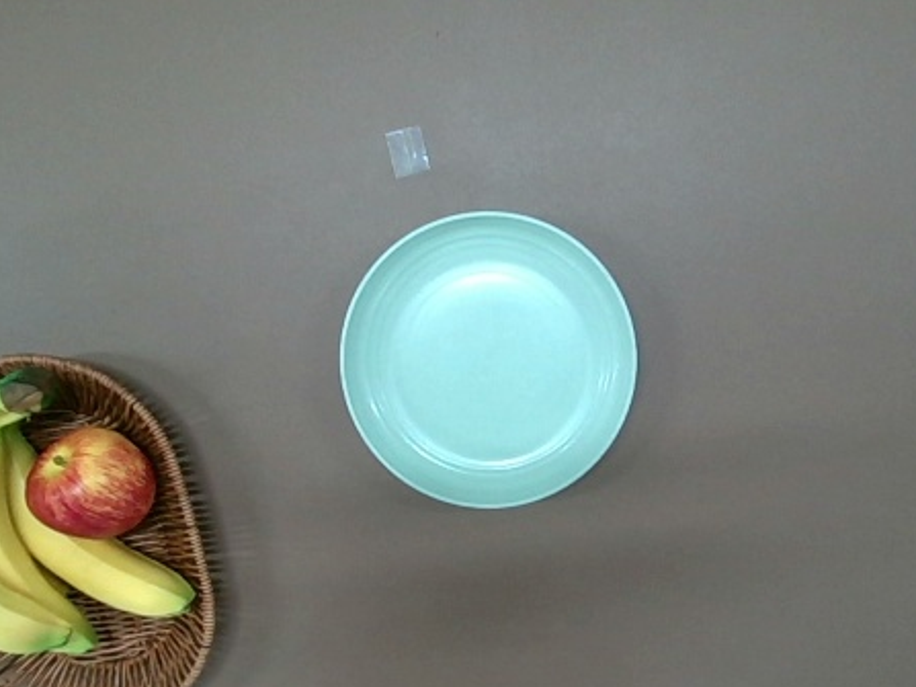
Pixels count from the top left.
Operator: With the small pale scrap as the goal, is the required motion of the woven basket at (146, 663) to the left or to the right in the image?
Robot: right
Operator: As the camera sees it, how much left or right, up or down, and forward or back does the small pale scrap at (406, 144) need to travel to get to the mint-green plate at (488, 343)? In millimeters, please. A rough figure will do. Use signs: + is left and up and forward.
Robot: -54, -130, 18
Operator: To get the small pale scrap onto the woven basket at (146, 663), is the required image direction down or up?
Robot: down
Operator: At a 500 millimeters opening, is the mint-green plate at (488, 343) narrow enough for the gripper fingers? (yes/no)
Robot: yes
